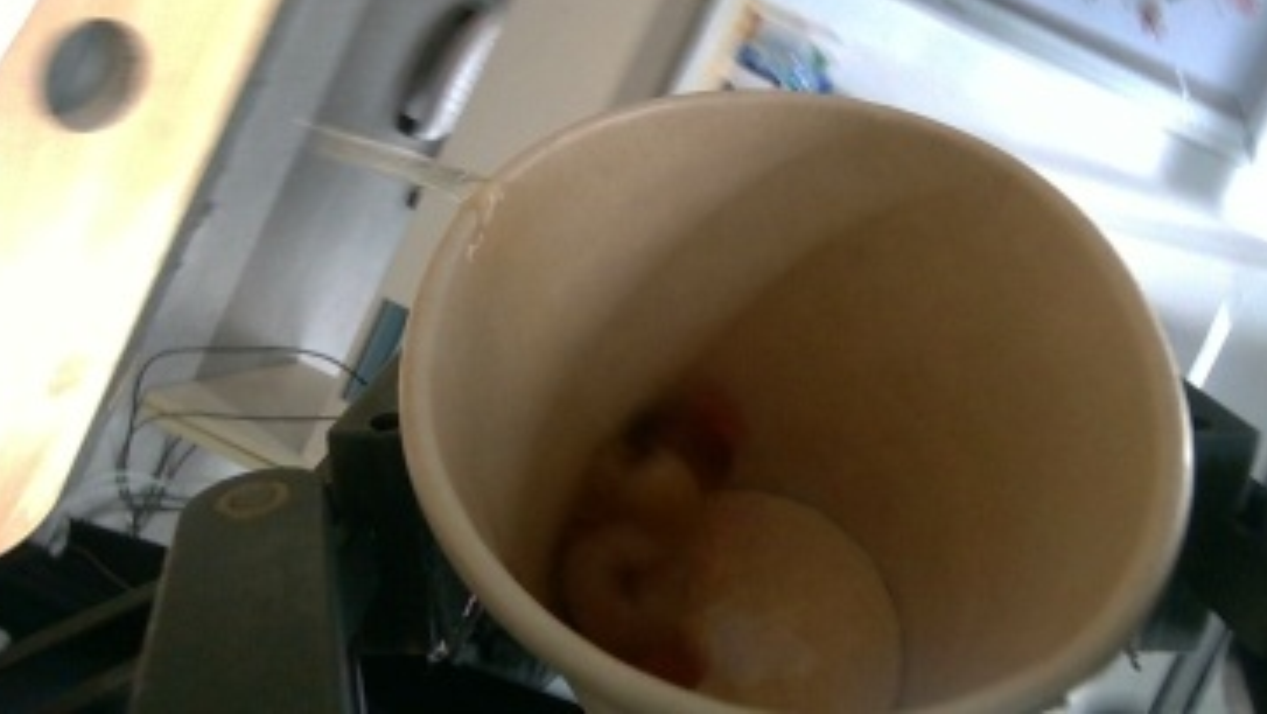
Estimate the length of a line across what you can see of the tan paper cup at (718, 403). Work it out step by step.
Real span: about 7.0 cm
Edge pixels: (403, 406), (1180, 399)
Span in the image = sqrt((1180 - 403)^2 + (406 - 399)^2) = 777 px
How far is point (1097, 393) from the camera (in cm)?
7.9
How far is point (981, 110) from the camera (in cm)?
140.4
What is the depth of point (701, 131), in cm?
9.6
